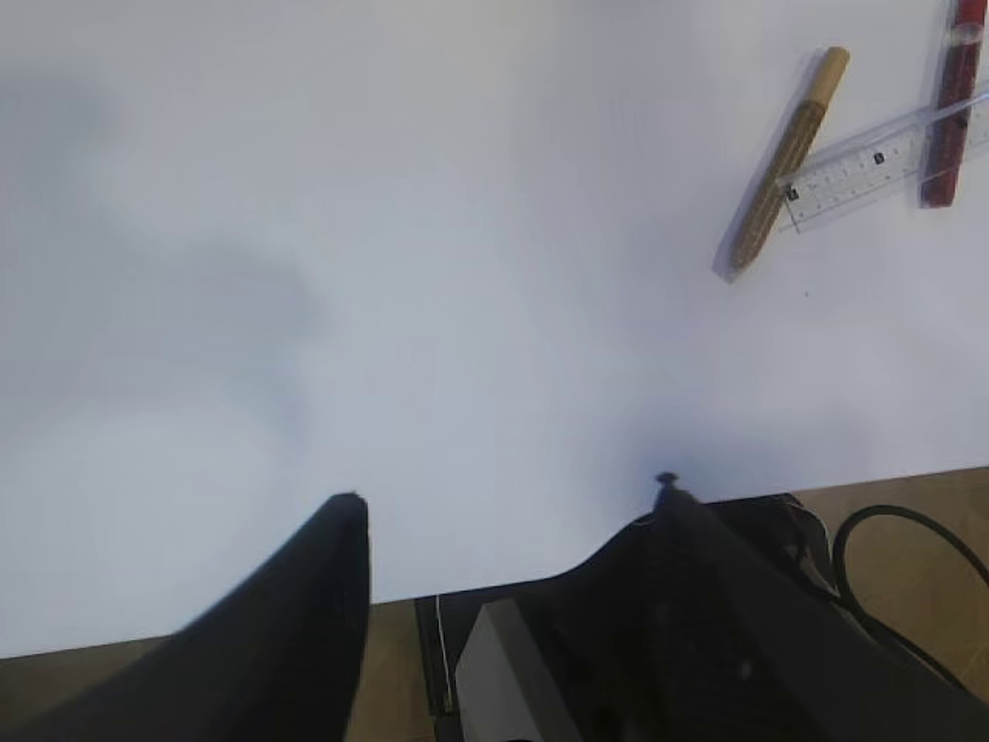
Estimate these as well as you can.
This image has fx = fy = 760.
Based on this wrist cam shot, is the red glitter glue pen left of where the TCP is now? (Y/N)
N
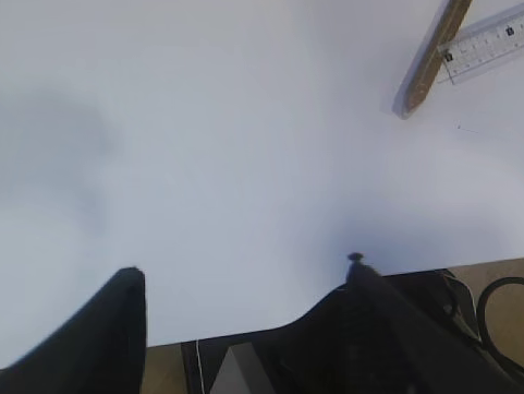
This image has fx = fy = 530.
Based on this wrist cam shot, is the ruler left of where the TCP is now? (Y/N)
N
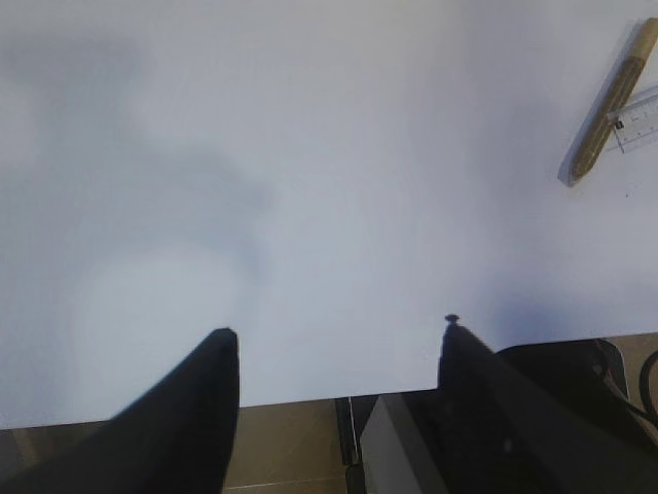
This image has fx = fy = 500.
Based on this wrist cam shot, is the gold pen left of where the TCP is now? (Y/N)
N
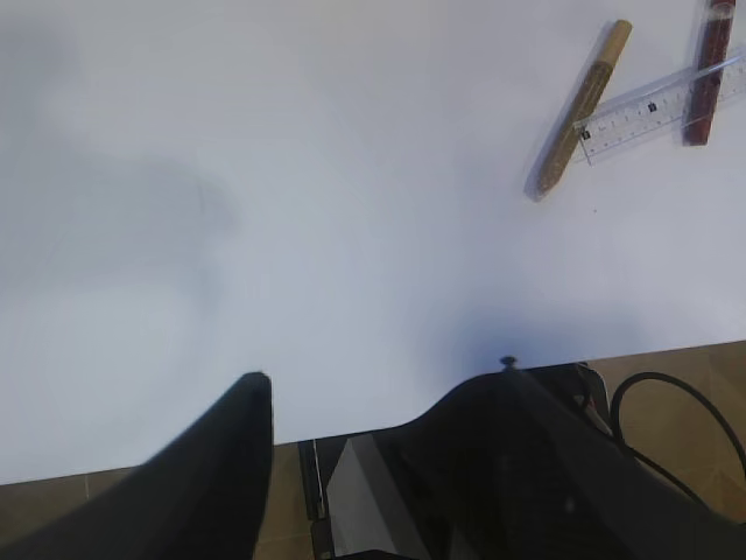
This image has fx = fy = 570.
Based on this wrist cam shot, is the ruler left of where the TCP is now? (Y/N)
N
